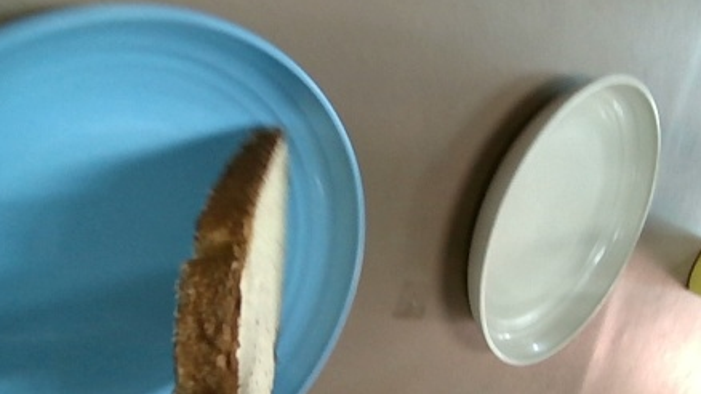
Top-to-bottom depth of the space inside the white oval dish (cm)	2.1
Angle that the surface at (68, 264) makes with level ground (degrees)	2
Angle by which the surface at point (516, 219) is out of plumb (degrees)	88
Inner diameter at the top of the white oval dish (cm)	18.6
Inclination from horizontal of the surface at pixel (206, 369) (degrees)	41
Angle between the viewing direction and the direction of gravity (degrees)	46
